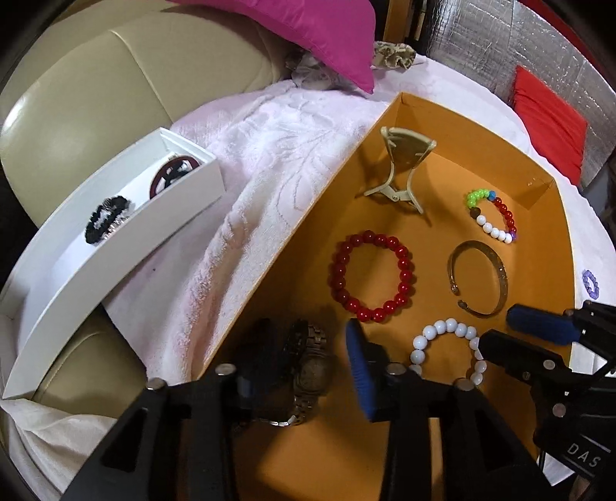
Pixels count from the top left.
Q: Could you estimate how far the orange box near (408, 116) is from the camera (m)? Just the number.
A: 0.184
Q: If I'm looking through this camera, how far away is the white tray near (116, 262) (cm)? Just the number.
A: 14.4
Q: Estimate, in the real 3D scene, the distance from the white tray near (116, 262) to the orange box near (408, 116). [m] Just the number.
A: 0.295
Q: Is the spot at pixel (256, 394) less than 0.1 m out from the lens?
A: yep
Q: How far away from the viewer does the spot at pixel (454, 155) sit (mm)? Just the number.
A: 192
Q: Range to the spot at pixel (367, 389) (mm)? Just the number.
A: 74
